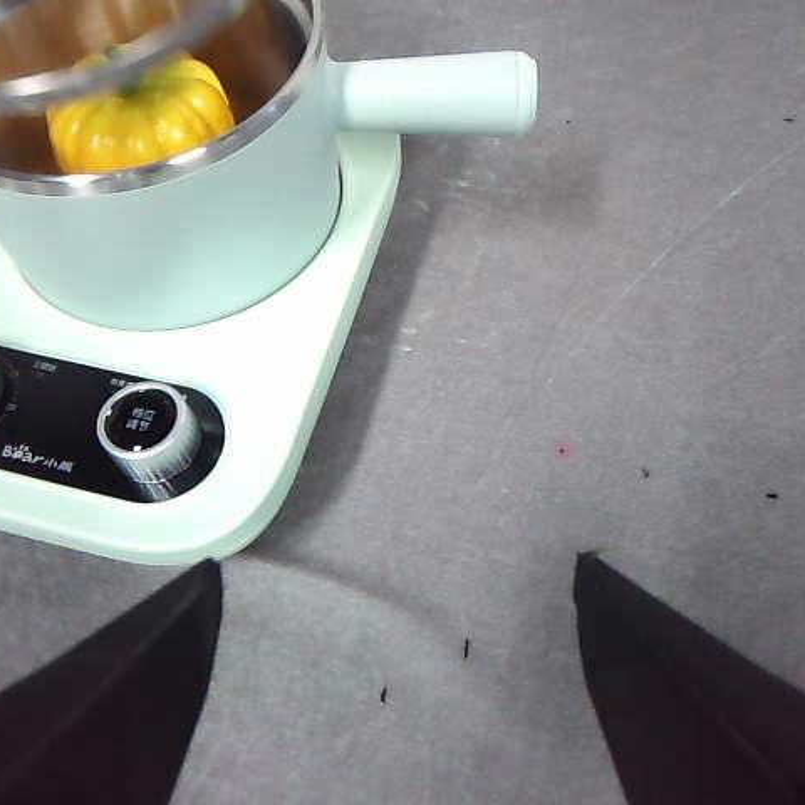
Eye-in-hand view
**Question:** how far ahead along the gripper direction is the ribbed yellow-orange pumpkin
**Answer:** roughly 23.2 cm

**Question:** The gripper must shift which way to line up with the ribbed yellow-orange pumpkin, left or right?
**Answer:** left

